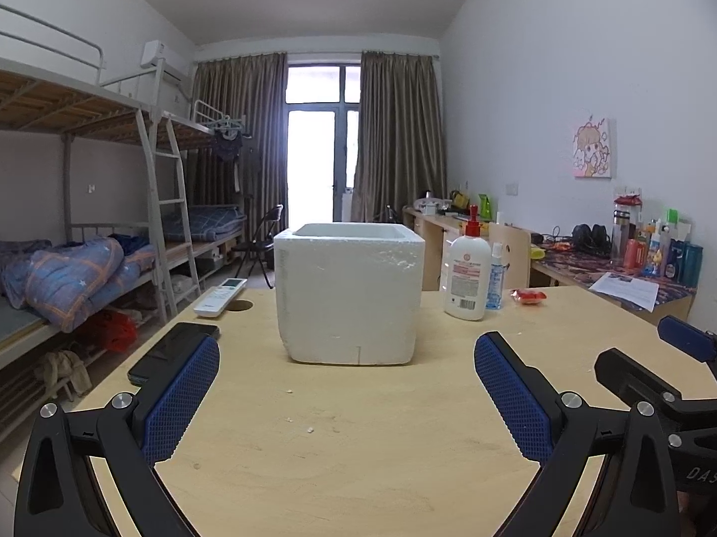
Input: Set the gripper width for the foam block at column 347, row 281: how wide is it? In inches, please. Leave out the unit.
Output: 6.5
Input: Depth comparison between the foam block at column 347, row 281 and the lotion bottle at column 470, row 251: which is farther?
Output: lotion bottle
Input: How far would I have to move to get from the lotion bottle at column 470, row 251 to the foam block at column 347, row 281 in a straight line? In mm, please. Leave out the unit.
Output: 243
